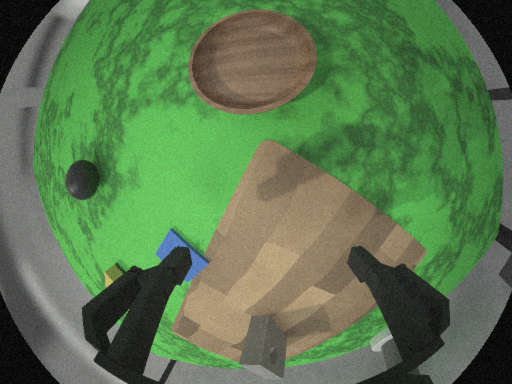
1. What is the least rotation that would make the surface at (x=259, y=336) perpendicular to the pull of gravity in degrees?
90
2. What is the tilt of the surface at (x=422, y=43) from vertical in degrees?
90
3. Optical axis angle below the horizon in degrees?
72
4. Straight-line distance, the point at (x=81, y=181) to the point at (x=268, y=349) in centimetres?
31
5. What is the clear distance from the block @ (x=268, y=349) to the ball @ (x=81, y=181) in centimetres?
27
